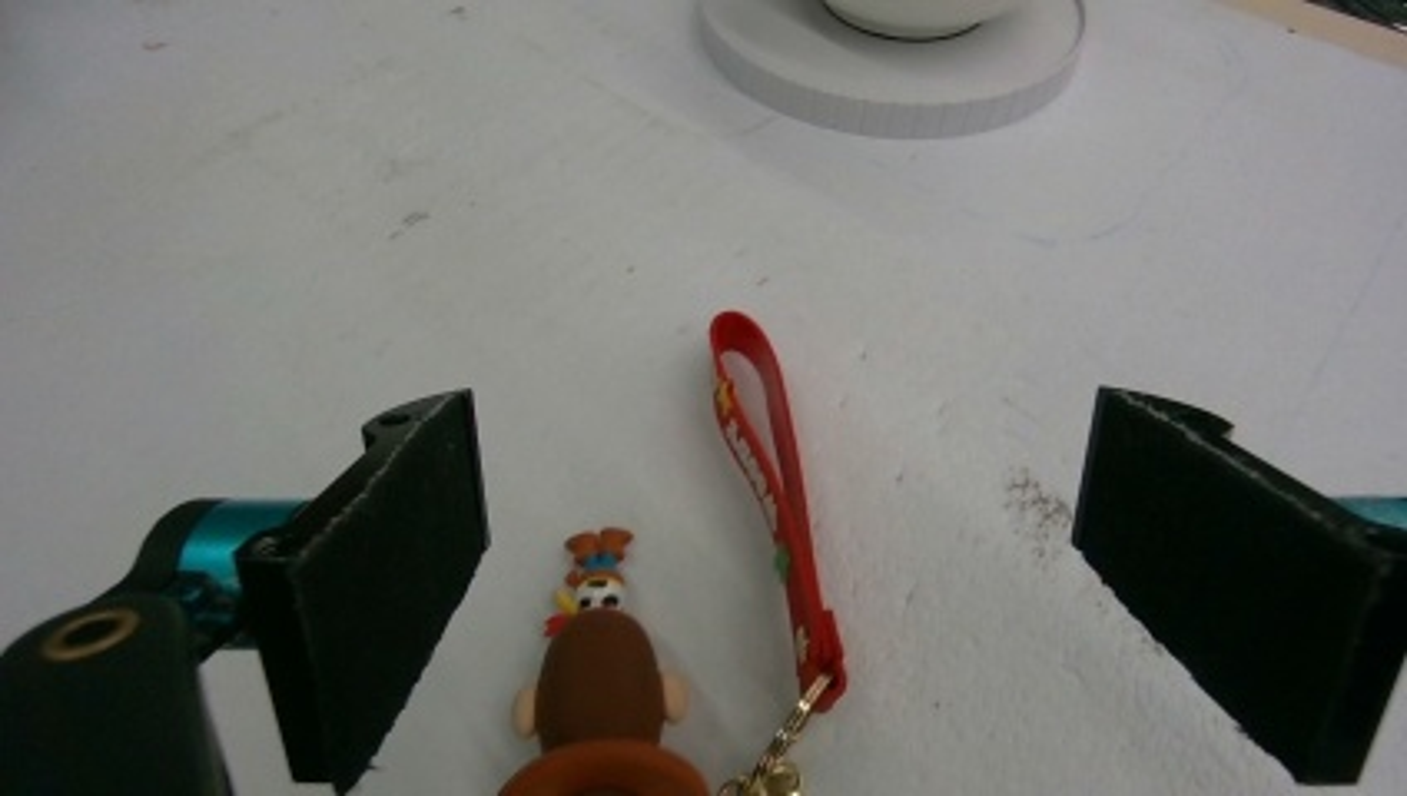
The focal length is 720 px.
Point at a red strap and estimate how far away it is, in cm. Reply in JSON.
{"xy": [764, 482], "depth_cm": 18.1}
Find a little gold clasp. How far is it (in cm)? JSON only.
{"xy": [781, 747], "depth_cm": 15.4}
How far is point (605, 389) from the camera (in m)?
0.214
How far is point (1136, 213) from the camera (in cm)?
25.5
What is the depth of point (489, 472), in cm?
19.9
